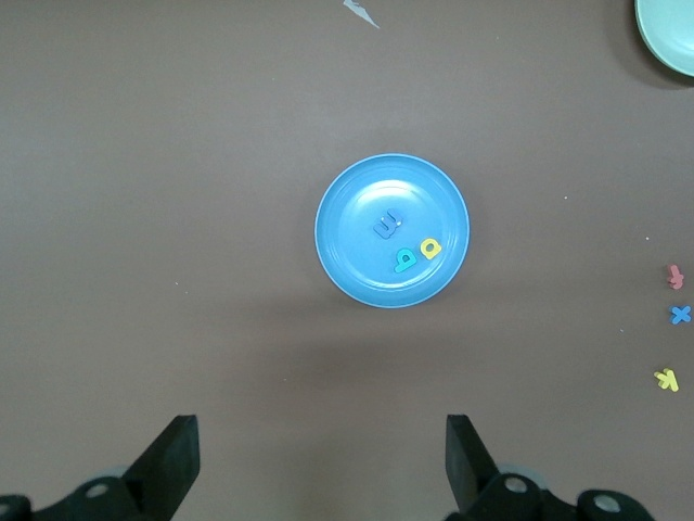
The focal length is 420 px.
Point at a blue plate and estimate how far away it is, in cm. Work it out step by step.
Position in the image: (352, 272)
Endpoints: (315, 230), (470, 230)
Span in the image = 470 - 315 = 155 px
Real span ≈ 19.9 cm
Distance = focal length * real span / span in the image = 420 * 19.9 / 155 = 53.9 cm
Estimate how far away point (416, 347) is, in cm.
58.6
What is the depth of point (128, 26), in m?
0.533
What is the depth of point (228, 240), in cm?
57.0
